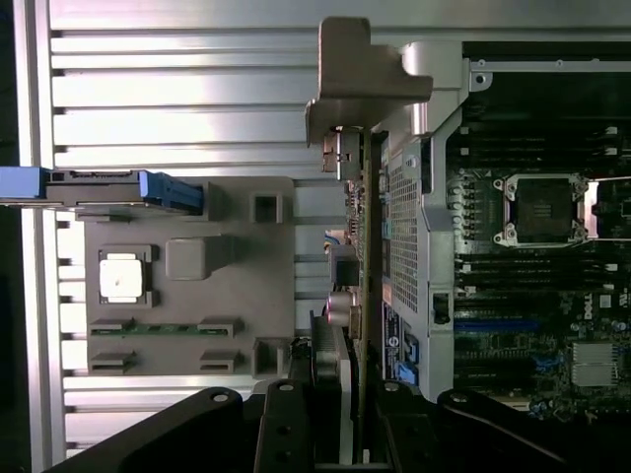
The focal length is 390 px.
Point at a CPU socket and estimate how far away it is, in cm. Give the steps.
Location: (544, 211)
Edge pixels: (503, 210), (583, 210)
Size in pixels = 583 − 503 = 80 px
Real size ≈ 8.1 cm
Depth = focal length × real size ÷ size in pixels = 390 × 8.1 ÷ 80 = 39.5 cm
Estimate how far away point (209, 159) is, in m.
0.408
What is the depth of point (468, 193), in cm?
39.2
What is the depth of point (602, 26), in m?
0.403
